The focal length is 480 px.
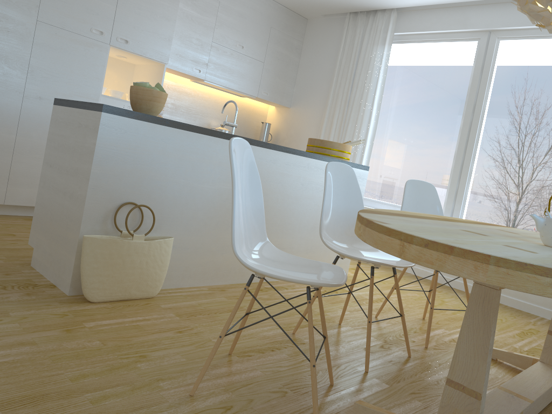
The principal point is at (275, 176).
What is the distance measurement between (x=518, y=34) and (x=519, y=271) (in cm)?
403

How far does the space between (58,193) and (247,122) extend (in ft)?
12.5

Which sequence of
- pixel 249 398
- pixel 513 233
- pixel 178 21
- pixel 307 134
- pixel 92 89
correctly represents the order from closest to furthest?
pixel 249 398 → pixel 513 233 → pixel 92 89 → pixel 178 21 → pixel 307 134

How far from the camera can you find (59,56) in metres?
3.83

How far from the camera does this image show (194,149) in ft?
8.94

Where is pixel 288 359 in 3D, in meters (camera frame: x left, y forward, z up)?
(-0.05, 2.09, -0.80)

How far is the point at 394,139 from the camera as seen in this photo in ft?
17.0

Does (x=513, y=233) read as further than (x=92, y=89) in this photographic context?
No

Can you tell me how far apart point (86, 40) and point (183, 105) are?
1598 millimetres

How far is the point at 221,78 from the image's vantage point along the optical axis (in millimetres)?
5281

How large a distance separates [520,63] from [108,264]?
3.97m

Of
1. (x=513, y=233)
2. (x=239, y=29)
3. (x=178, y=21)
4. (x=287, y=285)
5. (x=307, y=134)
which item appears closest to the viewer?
(x=513, y=233)

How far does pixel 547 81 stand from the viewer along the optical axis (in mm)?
4206

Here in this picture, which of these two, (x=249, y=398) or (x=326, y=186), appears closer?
(x=249, y=398)

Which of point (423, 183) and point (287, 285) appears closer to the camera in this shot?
point (423, 183)

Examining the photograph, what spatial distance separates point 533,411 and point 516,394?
9 cm

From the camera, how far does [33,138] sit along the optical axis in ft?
12.5

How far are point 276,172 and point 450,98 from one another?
247 cm

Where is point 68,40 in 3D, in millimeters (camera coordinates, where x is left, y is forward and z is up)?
(1682, 3862, 1107)

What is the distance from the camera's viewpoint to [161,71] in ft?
15.0

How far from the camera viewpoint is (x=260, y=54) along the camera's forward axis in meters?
5.63

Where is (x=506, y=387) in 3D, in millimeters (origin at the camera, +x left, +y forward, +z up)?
(-965, 1997, -883)

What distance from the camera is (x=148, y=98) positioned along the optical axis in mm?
2555
